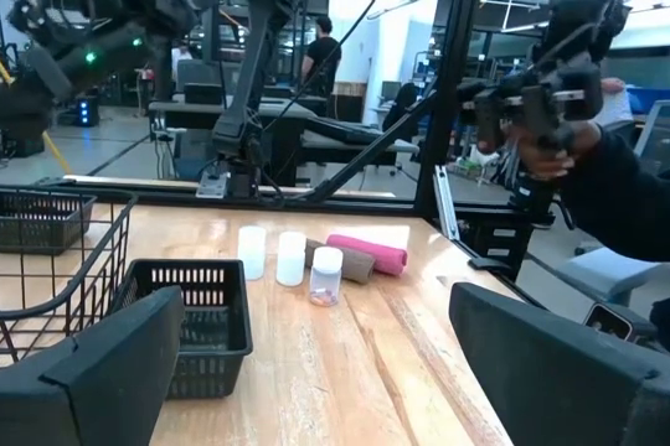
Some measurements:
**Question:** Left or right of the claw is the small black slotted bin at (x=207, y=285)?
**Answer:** Left.

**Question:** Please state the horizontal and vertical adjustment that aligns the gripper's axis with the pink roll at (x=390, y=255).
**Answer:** Right: 13.2 centimetres; down: 16.1 centimetres.

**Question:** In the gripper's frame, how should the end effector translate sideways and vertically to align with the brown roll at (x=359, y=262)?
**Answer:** Right: 8.7 centimetres; down: 16.0 centimetres.

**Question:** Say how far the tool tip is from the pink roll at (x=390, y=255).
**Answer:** ~44.1 centimetres.

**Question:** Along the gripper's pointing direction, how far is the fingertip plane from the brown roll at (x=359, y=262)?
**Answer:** ~36.8 centimetres.

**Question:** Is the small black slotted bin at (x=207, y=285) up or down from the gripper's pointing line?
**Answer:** Down.

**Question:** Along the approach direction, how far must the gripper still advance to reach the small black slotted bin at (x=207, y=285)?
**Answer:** ~27.9 centimetres.

